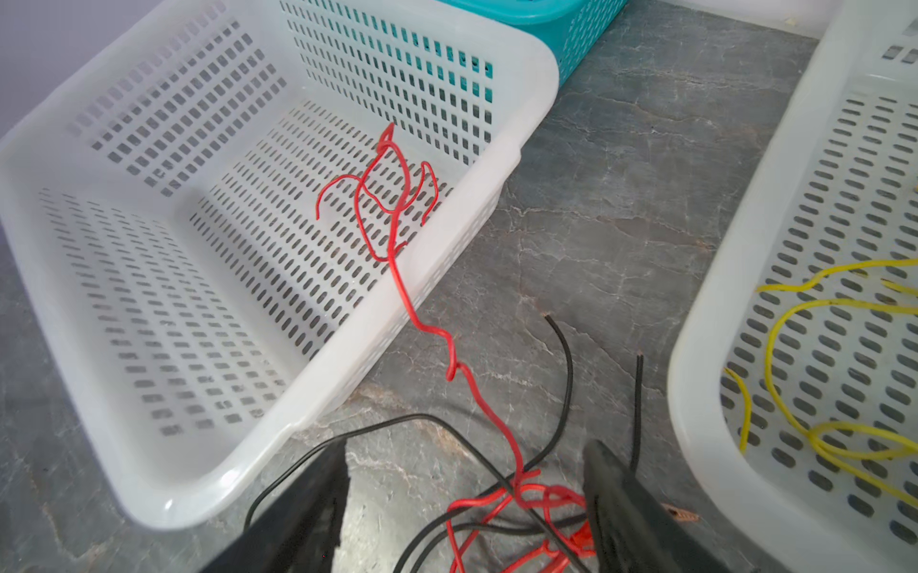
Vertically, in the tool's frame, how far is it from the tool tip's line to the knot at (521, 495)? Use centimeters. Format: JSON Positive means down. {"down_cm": 10.2}
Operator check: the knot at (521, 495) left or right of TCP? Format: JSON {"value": "right"}
